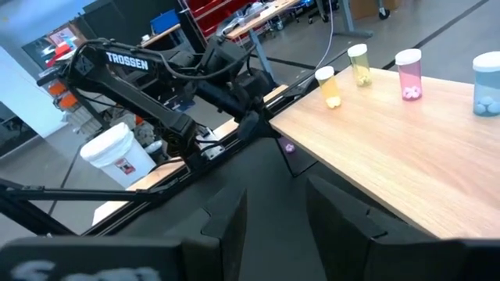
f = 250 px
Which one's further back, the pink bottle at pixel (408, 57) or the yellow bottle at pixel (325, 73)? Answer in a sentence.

Of the pink bottle at pixel (408, 57) and the yellow bottle at pixel (325, 73), the more distant from the viewpoint is the yellow bottle.

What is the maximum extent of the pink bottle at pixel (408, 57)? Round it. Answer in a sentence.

The physical length of the pink bottle at pixel (408, 57) comes to roughly 7 cm.

